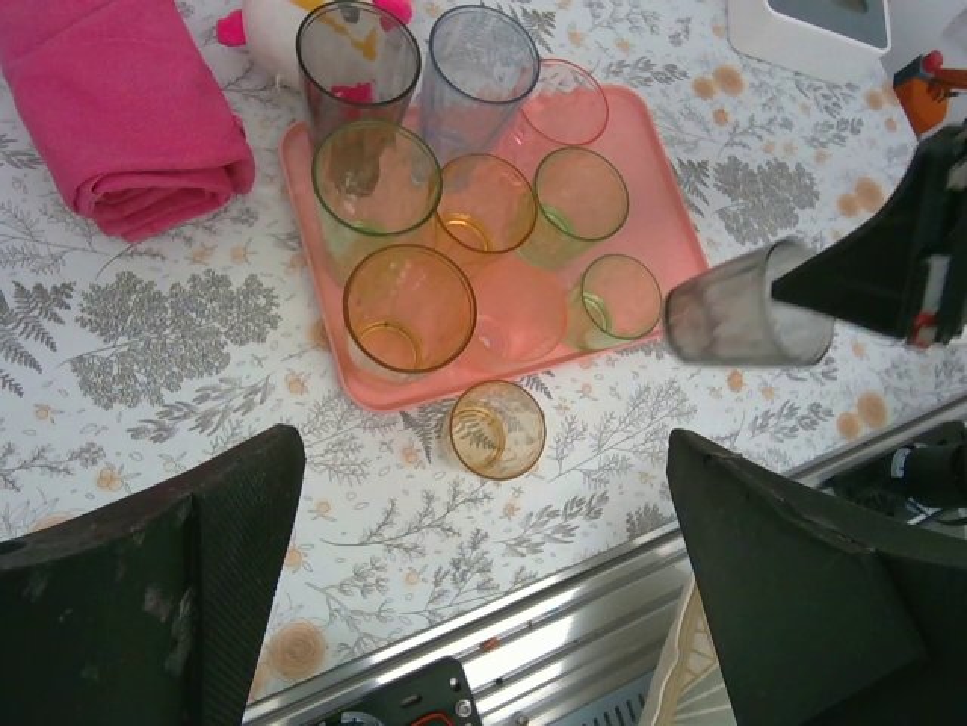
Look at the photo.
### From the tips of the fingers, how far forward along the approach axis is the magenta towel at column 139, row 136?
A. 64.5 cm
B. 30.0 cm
B. 30.0 cm

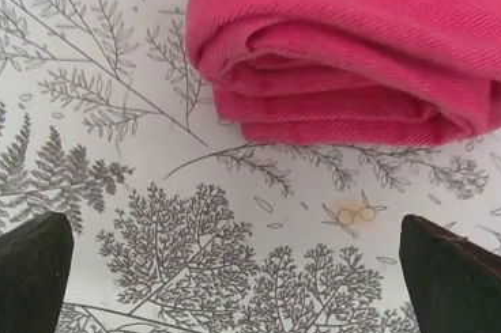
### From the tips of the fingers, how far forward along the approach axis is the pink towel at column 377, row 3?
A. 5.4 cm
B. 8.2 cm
A. 5.4 cm

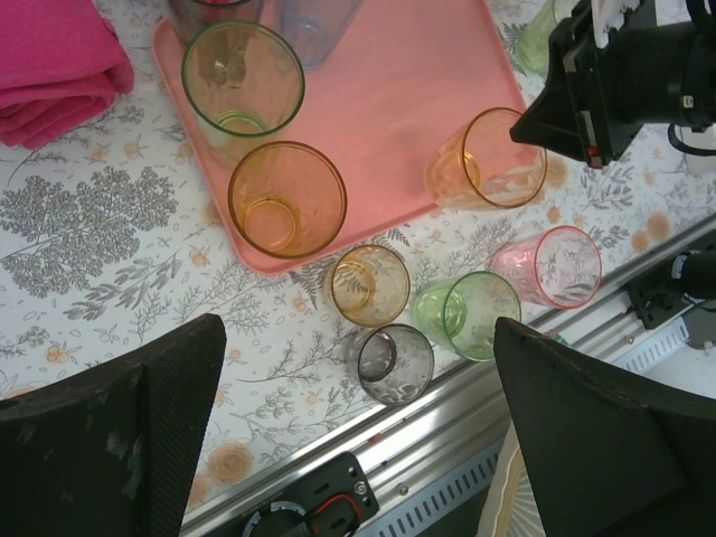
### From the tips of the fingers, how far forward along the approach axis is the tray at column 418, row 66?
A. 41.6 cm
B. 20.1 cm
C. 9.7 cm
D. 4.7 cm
A. 41.6 cm

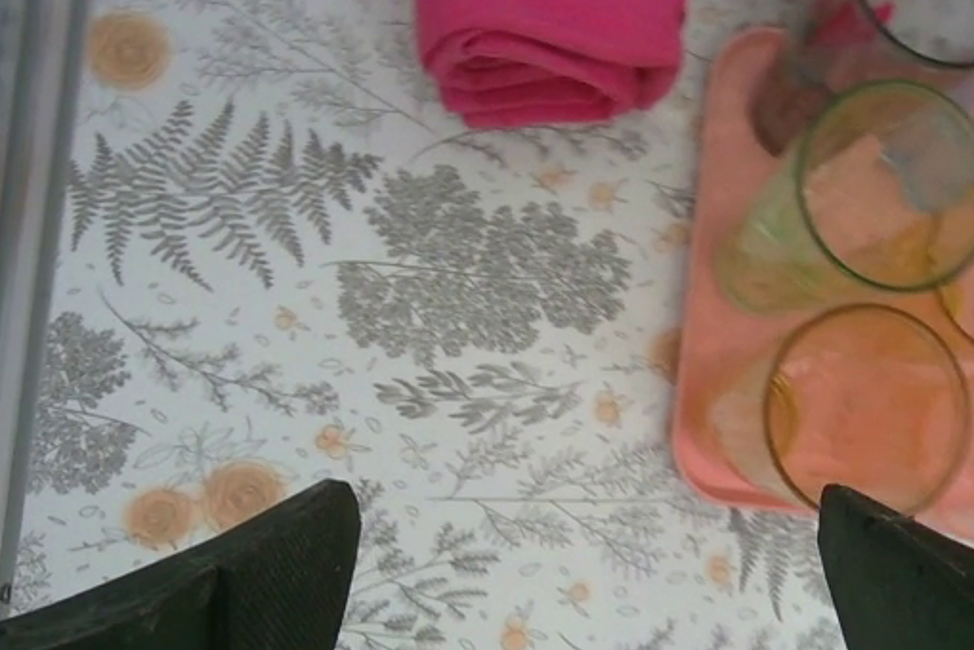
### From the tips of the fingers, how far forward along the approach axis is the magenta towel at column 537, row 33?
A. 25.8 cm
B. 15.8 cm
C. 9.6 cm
A. 25.8 cm

